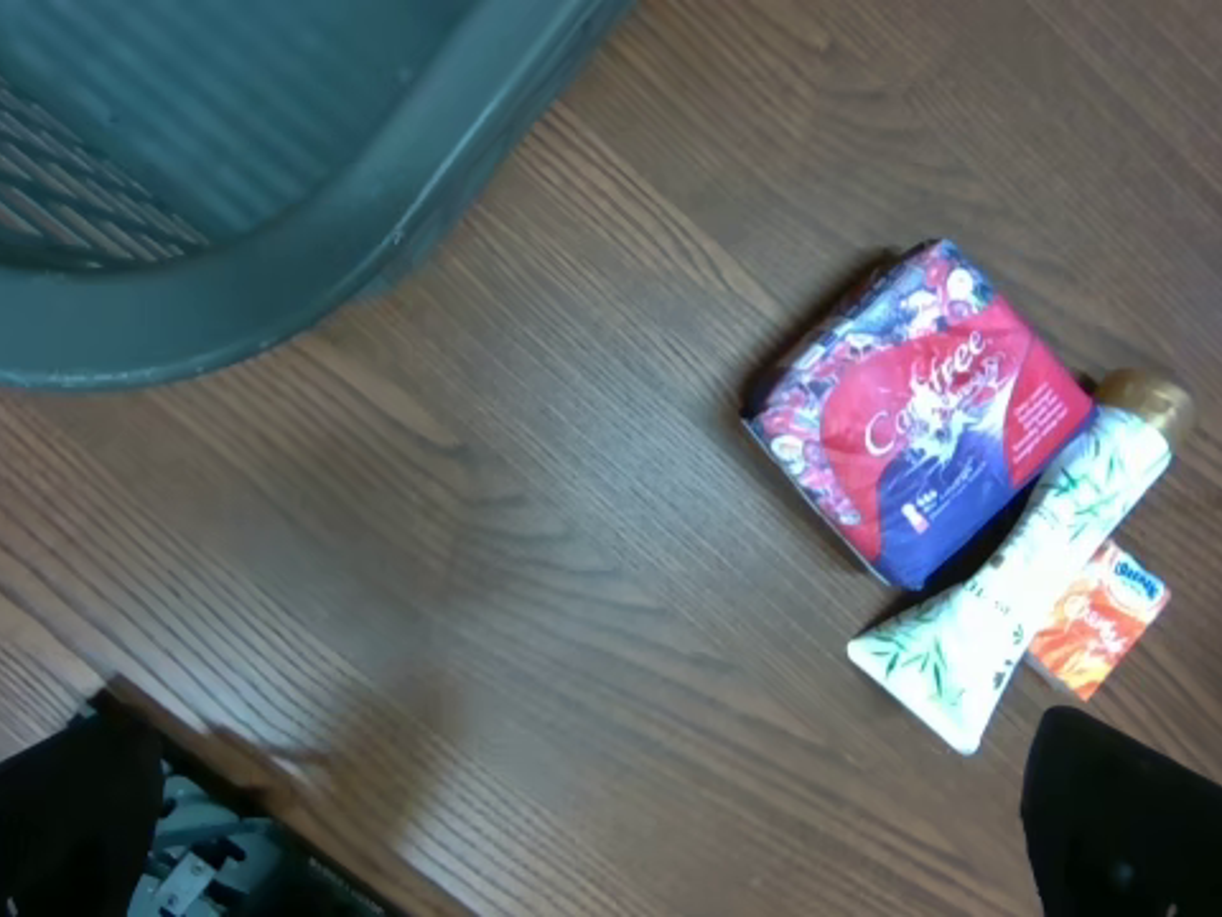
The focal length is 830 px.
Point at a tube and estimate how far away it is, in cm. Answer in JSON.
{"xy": [940, 653], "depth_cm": 40.3}
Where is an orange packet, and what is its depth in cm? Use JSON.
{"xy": [1116, 597], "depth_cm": 42.5}
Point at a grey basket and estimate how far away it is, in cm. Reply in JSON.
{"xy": [164, 138], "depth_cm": 39.1}
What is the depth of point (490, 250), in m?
0.41
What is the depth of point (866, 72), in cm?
43.1
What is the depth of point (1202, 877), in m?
0.07
